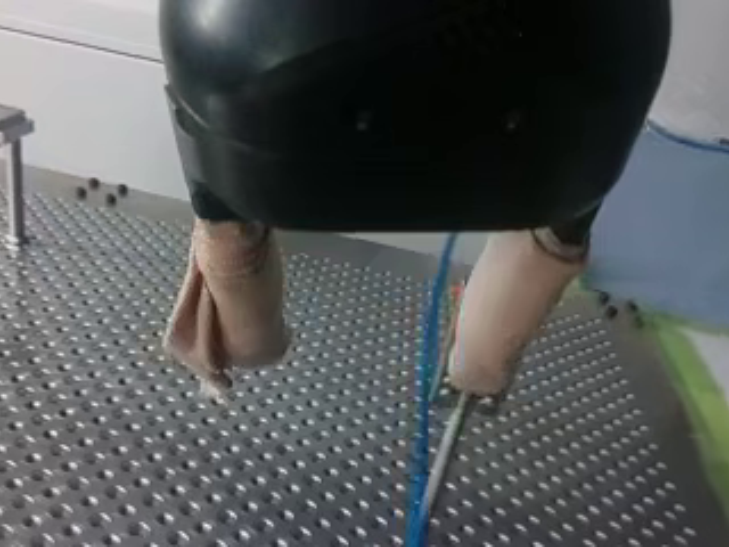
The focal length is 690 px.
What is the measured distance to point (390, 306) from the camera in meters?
0.612

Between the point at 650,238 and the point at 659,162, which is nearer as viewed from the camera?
the point at 650,238

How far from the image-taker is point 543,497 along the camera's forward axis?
43.1 centimetres

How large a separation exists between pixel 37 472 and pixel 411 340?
30.0 centimetres

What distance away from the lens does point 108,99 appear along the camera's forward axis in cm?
112.3

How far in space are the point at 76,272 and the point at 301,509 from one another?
0.945 ft

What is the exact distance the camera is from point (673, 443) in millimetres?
514

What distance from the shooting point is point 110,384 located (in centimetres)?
43.8

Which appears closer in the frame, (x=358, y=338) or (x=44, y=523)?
(x=44, y=523)

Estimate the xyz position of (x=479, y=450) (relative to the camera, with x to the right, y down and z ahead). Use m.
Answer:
(0.076, 0.117, 0.460)

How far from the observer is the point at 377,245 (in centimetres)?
71.7

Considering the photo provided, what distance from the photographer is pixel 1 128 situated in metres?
0.486

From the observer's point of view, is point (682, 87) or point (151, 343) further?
point (682, 87)

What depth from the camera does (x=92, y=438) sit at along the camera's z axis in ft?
1.287

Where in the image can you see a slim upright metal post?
(440, 454)

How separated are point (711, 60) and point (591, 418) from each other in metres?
0.979

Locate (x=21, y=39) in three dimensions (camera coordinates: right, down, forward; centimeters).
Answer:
(-54.3, -37.0, 109.2)

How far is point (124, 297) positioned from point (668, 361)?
18.50 inches
